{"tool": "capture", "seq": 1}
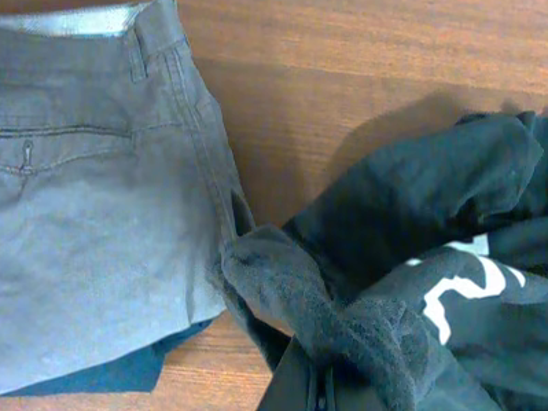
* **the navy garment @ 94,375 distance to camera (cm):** 33.6
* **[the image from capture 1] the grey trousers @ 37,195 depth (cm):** 31.6
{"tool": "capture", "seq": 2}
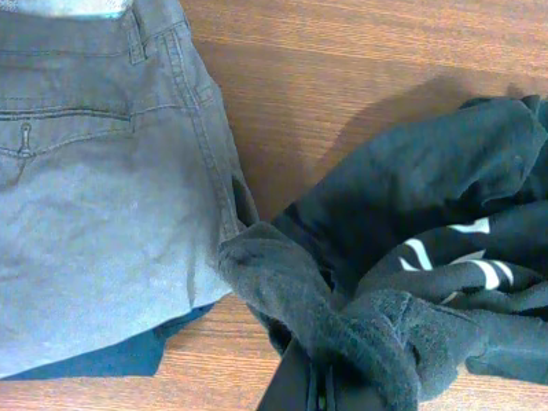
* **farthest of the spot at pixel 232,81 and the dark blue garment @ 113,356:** spot at pixel 232,81
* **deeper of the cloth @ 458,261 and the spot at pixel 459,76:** spot at pixel 459,76
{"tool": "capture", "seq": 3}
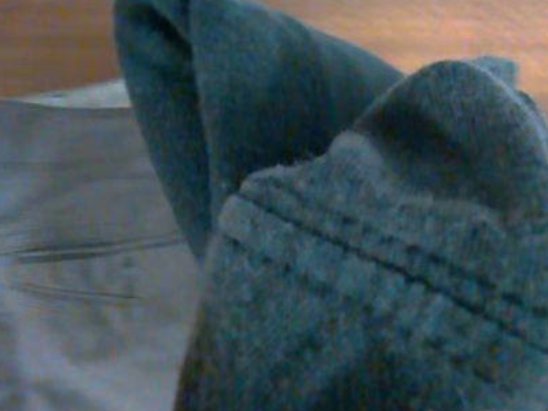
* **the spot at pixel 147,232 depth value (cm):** 25.1
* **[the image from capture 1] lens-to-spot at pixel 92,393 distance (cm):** 38.2
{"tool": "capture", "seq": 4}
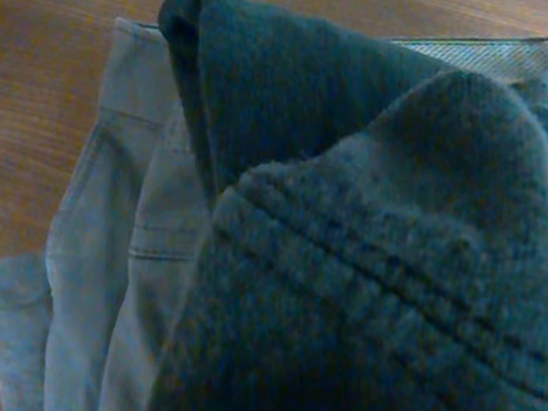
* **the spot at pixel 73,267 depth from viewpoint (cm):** 17.4
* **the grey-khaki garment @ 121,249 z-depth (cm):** 17.2
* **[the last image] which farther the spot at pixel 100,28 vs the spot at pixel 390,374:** spot at pixel 100,28
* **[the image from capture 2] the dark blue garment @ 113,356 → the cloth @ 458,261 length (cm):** 27.0
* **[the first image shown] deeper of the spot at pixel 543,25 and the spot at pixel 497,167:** spot at pixel 543,25
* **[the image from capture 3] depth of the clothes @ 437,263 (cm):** 6.8
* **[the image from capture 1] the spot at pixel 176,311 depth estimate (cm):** 31.5
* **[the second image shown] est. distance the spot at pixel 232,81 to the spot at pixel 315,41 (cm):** 8.8
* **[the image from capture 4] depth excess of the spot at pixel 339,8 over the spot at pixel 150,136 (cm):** 10.0
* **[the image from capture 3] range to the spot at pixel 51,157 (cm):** 26.6
